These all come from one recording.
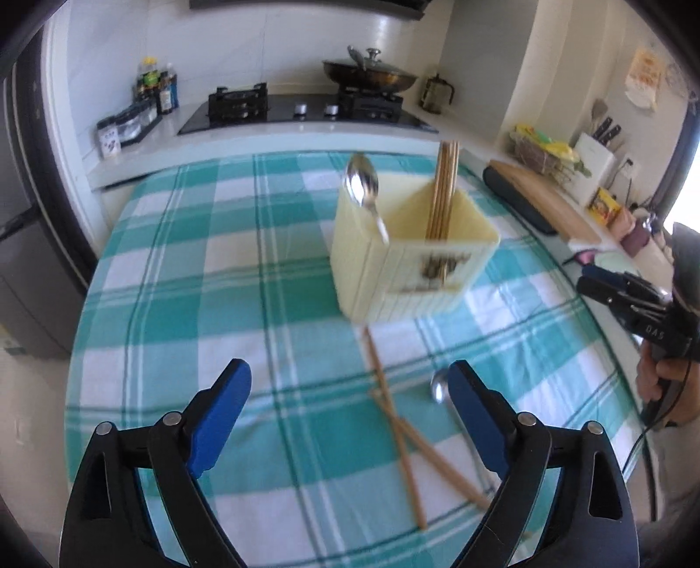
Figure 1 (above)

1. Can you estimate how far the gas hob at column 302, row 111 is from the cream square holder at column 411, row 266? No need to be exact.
607 millimeters
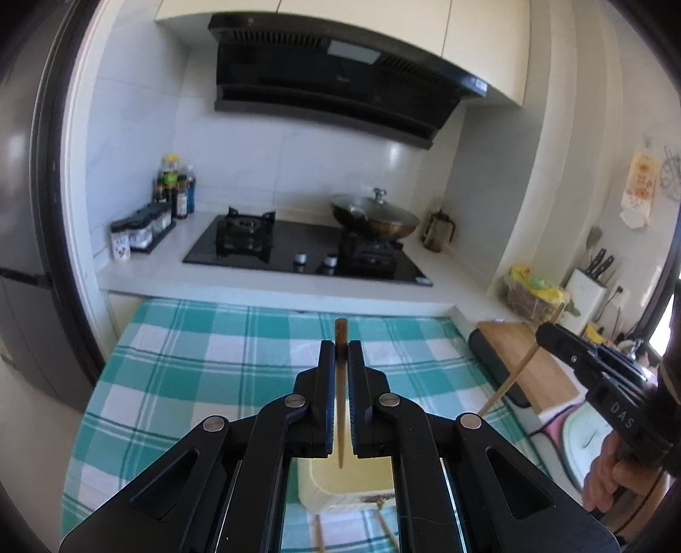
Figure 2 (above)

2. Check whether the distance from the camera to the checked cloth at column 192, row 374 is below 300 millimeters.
no
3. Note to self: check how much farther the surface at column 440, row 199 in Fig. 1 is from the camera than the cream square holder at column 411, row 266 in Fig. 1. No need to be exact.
70 millimeters
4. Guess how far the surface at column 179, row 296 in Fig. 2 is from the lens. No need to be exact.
561 millimeters
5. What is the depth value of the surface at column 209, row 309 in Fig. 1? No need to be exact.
290 millimeters
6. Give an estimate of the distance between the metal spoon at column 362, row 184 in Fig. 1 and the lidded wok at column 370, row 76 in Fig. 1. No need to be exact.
591 millimeters
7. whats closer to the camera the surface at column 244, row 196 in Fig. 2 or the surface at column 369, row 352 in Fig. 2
the surface at column 369, row 352 in Fig. 2
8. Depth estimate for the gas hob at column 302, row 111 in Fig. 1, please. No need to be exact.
602 millimeters
